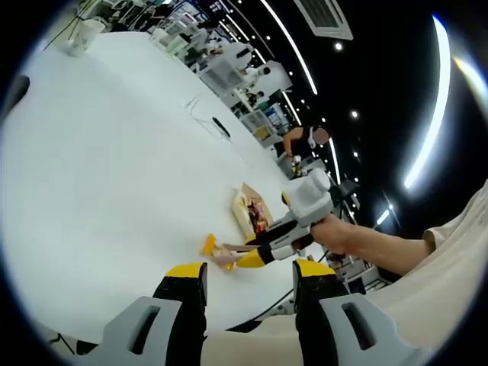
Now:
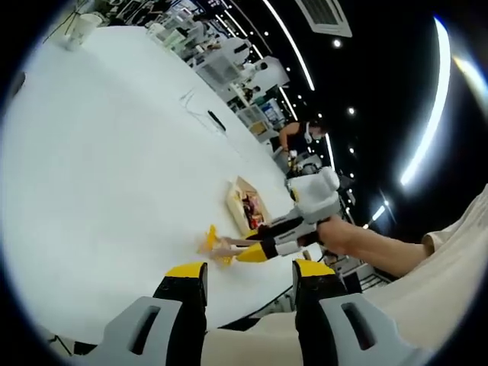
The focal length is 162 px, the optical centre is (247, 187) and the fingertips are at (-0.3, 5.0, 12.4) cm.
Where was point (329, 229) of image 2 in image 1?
[324, 230]
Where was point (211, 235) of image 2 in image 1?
[211, 243]
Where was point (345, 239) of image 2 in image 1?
[341, 239]
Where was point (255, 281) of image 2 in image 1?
[256, 286]
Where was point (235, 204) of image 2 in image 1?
[241, 211]
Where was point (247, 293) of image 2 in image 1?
[249, 297]
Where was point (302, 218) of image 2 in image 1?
[296, 221]
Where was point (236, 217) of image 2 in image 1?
[242, 223]
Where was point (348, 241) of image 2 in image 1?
[344, 240]
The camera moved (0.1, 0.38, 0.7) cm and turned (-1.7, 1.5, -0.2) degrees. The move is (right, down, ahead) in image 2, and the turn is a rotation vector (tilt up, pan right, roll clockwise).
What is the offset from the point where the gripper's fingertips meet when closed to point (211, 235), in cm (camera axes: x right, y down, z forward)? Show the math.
Same point in image 1: (211, 243)
Lens distortion: small
With the camera's turn undone = (211, 243) rotated by (1.7, -1.5, 0.2) degrees = (207, 238)
Disparity in x = 207 − 211 = -4 px, too small to triangulate
Depth by eye ≈ 25.4 cm
Right of the camera ≈ -5.9 cm
Down from the camera ≈ 8.0 cm
From the fingertips = (right, down, depth) − fingertips = (-5.9, 8.0, 25.4) − (-0.3, 5.0, 12.4) = (-5.6, 3.0, 13.0) cm
Between the fingers? no
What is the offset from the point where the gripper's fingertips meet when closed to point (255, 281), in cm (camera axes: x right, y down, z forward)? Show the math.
Same point in image 1: (256, 286)
Lens distortion: too large to triangulate
Depth by eye ≈ 33.0 cm
Right of the camera ≈ 1.8 cm
Down from the camera ≈ 21.9 cm
From the fingertips = (right, down, depth) − fingertips = (1.8, 21.9, 33.0) − (-0.3, 5.0, 12.4) = (2.1, 16.9, 20.6) cm
Between the fingers? no
